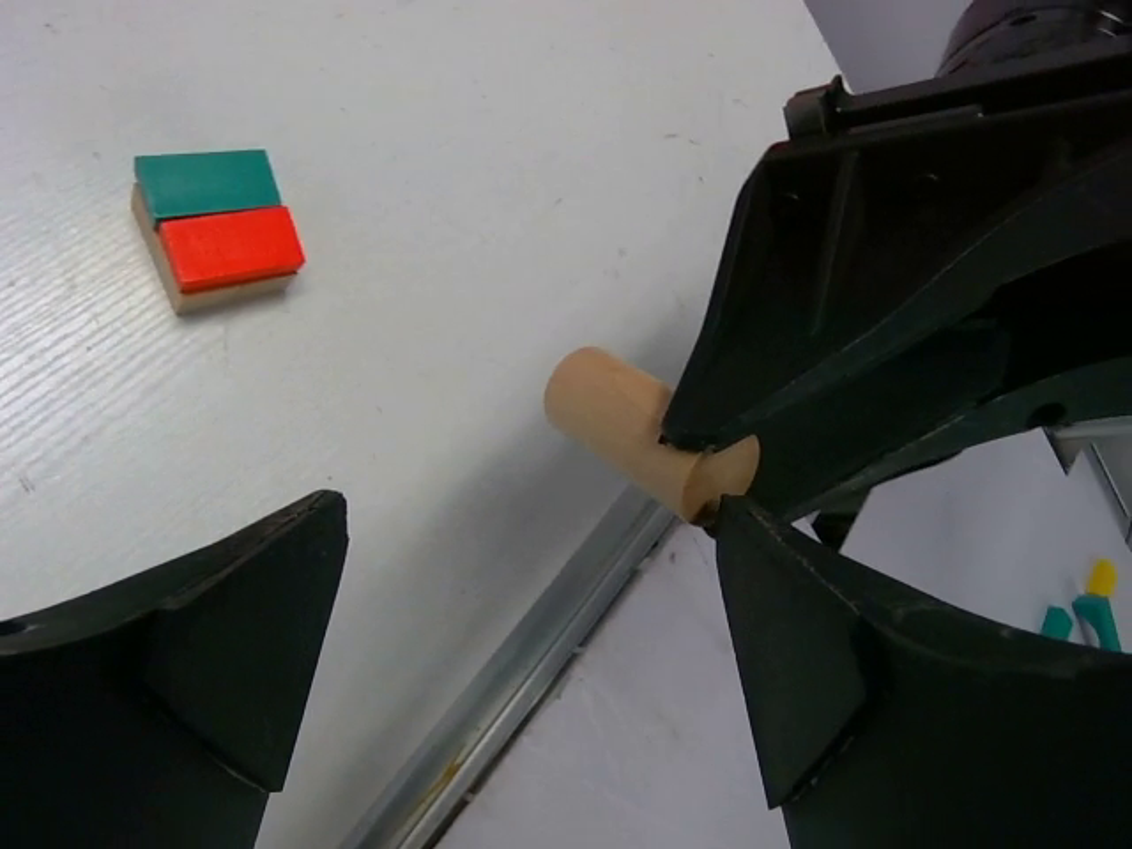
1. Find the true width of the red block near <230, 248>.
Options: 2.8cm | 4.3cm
2.8cm
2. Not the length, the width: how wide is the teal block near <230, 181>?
2.4cm
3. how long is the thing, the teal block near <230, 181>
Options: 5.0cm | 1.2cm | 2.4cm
5.0cm
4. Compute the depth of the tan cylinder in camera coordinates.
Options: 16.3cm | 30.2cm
16.3cm
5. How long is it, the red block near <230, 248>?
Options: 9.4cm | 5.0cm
5.0cm
